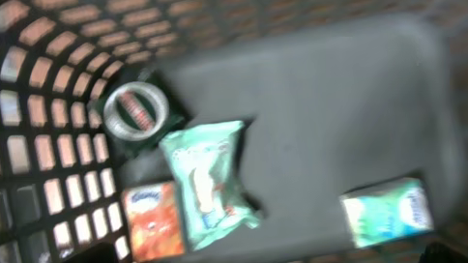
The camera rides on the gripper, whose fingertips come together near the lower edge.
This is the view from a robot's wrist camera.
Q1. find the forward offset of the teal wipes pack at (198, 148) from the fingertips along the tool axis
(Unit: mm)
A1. 200 millimeters

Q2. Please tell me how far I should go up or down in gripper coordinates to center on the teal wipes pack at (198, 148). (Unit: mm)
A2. 60 millimeters down

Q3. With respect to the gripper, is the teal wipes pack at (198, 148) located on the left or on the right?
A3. left

